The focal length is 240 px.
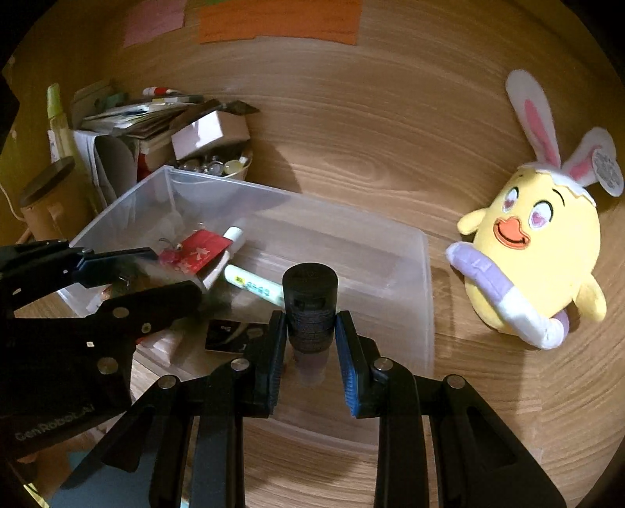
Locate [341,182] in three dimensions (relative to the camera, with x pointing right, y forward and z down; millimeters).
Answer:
(43, 299, -100)

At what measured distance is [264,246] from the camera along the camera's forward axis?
242 millimetres

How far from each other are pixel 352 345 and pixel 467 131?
0.871 feet

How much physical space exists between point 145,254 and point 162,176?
0.127 m

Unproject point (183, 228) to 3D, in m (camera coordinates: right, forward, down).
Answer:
(-0.143, 0.251, -0.036)

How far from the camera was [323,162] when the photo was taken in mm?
288

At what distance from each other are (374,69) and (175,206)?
0.266 meters

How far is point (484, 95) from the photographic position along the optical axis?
0.163 m

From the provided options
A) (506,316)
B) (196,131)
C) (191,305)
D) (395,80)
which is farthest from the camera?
(196,131)

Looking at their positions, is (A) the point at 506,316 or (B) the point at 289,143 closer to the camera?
(A) the point at 506,316

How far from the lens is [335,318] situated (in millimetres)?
116

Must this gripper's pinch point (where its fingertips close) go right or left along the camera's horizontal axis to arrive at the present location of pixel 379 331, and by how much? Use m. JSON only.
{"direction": "right", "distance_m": 0.061}

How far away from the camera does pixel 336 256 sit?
22.2cm

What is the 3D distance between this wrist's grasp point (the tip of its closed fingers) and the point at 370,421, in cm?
9.1

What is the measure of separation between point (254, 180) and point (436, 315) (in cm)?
29.1

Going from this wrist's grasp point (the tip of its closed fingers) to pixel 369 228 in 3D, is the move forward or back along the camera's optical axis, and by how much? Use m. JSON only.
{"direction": "forward", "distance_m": 0.060}

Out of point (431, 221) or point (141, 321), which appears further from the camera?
point (431, 221)

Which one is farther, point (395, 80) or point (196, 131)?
point (196, 131)

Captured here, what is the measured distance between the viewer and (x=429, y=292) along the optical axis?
0.136m

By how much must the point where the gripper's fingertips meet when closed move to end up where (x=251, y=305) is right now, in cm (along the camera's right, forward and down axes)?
(-5.0, 7.1, 0.2)

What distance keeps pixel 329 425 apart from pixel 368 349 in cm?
9.4

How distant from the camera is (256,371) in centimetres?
7.7

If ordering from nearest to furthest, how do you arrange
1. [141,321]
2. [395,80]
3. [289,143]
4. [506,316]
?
[141,321] → [506,316] → [395,80] → [289,143]

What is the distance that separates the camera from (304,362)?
12.9 centimetres

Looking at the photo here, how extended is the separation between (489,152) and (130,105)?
0.441 meters

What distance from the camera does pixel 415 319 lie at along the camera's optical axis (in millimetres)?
137

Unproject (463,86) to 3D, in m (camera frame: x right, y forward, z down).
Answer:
(0.166, 0.166, -0.186)
